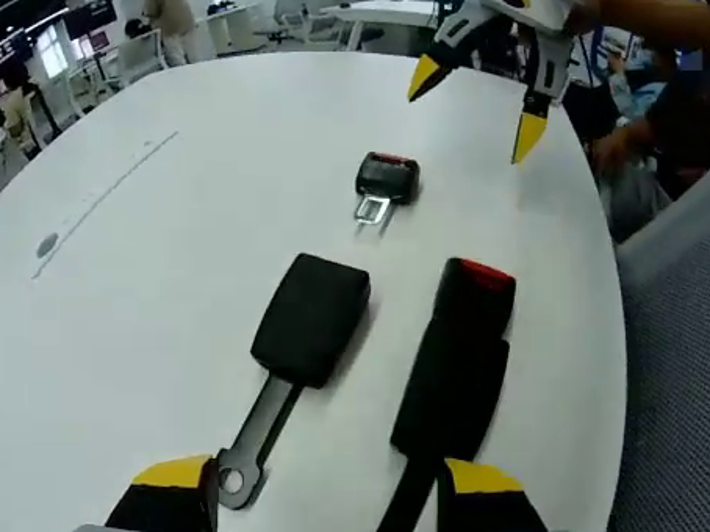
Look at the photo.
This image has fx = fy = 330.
The camera is separated from the point at (601, 302) by 22 centimetres.
The point at (424, 503) is at a depth of 14 centimetres.
From the viewpoint of this photo, the point at (333, 512) is 14 centimetres away.
The 3D distance between the point at (58, 359) and the point at (424, 503) comes to 29 centimetres.
The z-distance from the camera to the point at (158, 88) is 57 centimetres.
